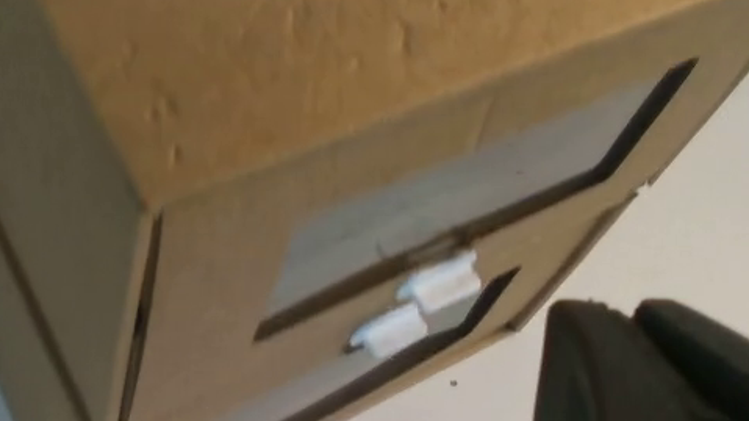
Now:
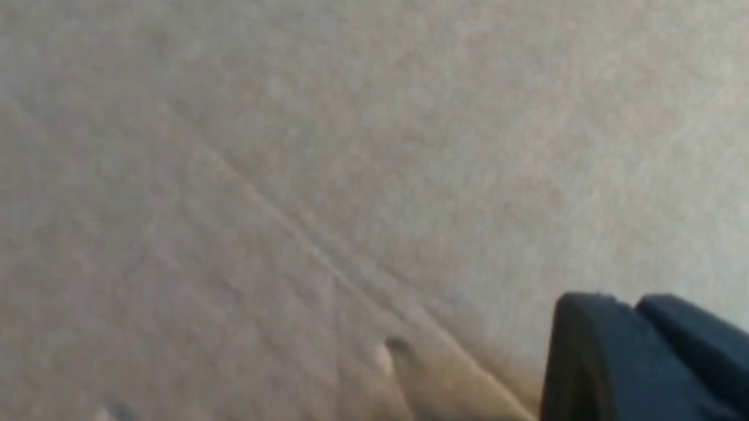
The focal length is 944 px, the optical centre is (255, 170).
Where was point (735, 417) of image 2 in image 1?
on the gripper
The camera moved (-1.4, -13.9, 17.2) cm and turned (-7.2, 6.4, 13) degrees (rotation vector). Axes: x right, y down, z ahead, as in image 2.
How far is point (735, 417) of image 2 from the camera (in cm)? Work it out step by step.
Same point in image 1: it moves with the camera, so can't triangulate
Estimated depth ≈ 8.8 cm
